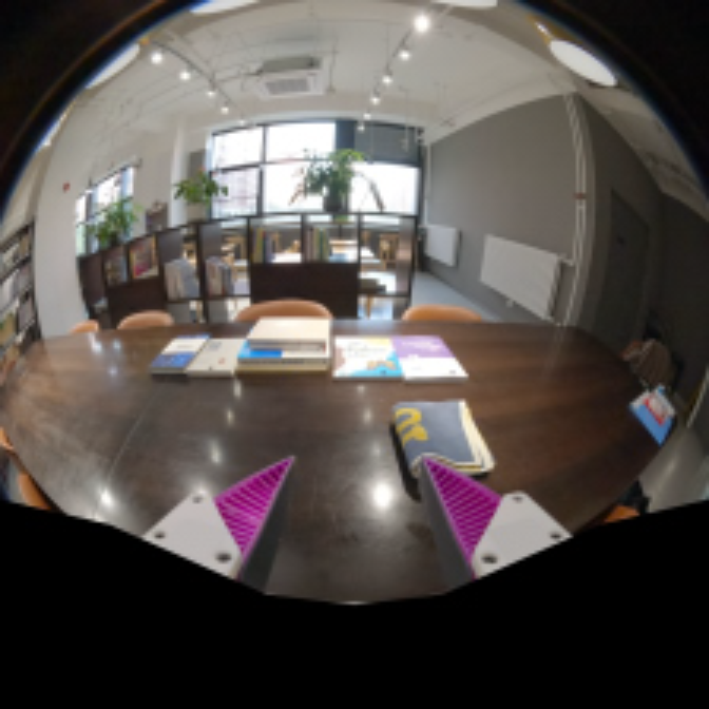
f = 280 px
1. What's the z-distance of the spot at (508, 286) from the camera?
Maybe 2.833 m.
2. quick check: the spot at (321, 121) or the spot at (248, 352) closer to cam?
The nearer one is the spot at (248, 352).
3. Quick check: how far is the spot at (574, 378) from the spot at (169, 352)?
My estimate is 1.334 m.
4. How far is the spot at (318, 257) away from the spot at (321, 121)?
4.831 m or so.
5. Which is farther out, the spot at (330, 514) or the spot at (169, 352)?
The spot at (169, 352) sits farther back.
